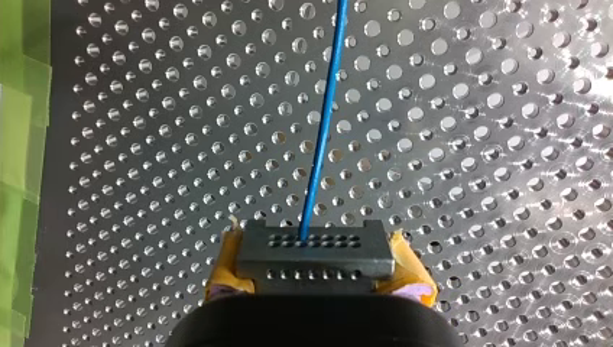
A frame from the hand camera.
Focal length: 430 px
**Find the distance between the surface at (107, 77) and the camera. Round it.**
Around 0.30 m.

**Of the two, the surface at (398, 54) and the surface at (74, 269), which is closest to the camera?**
Pretty sure it's the surface at (398, 54).

**Checking: how far is the surface at (97, 321) from the surface at (119, 159)? Round it.**
Around 0.16 m.

